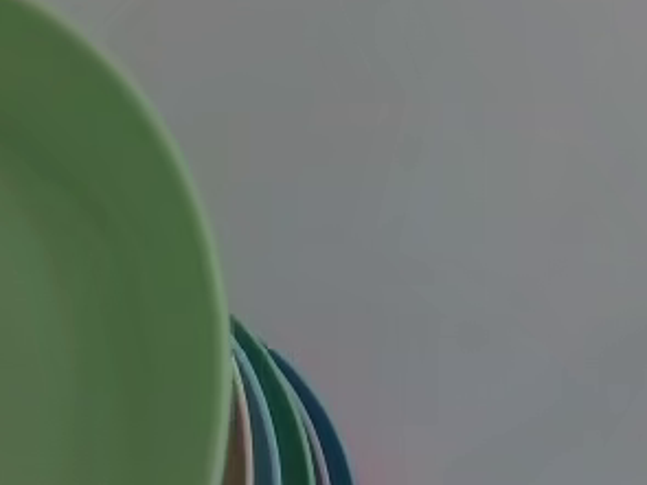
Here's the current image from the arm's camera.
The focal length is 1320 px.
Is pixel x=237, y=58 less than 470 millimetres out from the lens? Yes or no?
no
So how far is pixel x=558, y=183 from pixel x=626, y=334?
72 millimetres
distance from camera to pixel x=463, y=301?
541 millimetres
